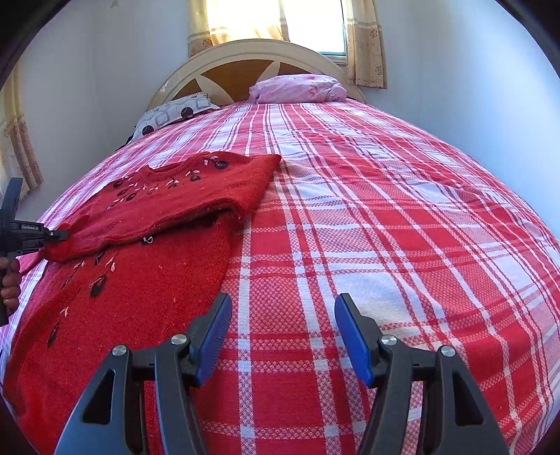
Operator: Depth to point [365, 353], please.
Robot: 0.067 m
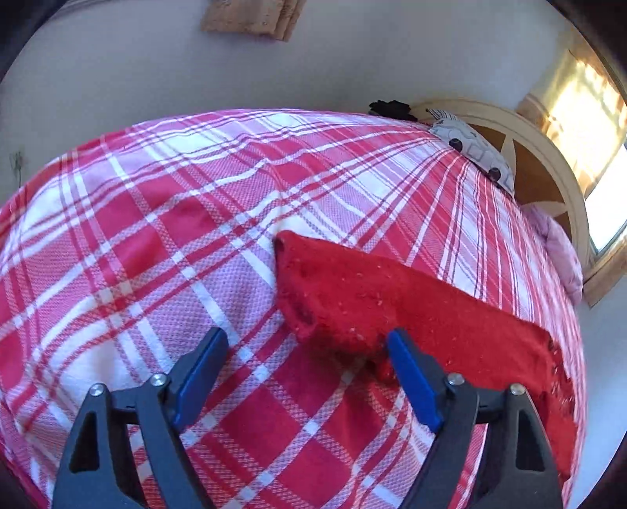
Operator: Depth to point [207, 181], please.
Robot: 0.166 m
